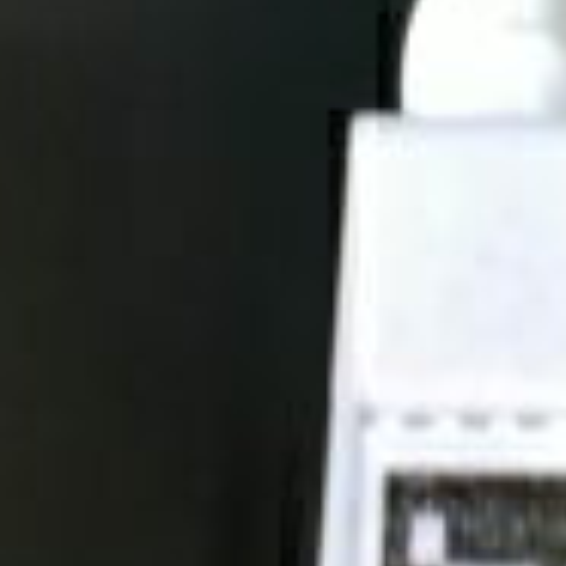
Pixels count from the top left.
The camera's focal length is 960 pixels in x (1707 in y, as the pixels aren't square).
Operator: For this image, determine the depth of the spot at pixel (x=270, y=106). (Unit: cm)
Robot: 13.2 cm
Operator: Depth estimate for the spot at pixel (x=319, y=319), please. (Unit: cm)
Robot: 11.9 cm
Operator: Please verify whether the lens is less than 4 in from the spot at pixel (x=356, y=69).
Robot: No
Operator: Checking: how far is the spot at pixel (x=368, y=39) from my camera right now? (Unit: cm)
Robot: 13.5 cm
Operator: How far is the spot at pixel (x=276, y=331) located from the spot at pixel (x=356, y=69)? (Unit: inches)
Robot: 1.1 in
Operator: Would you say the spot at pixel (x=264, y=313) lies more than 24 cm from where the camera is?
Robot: No
